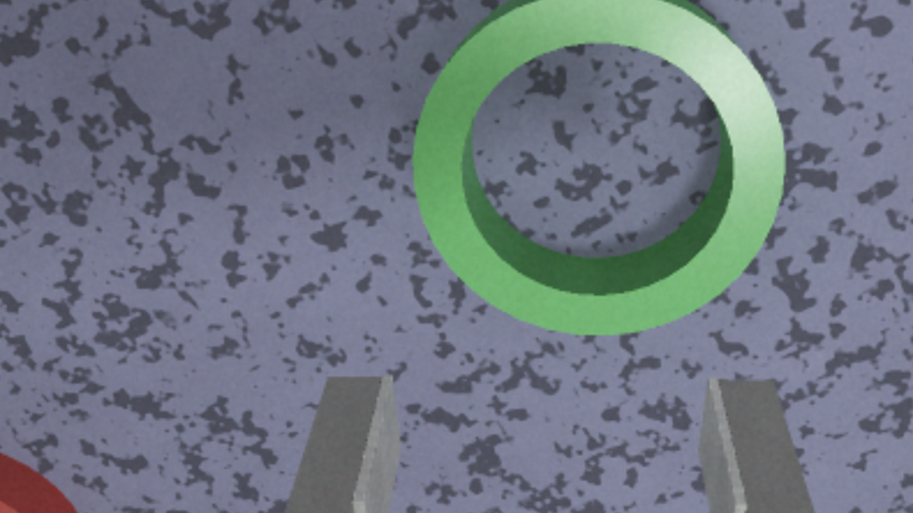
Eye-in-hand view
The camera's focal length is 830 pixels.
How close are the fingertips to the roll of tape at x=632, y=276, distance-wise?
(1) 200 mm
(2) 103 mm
(2) 103 mm
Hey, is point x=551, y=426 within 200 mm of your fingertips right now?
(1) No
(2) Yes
(2) Yes
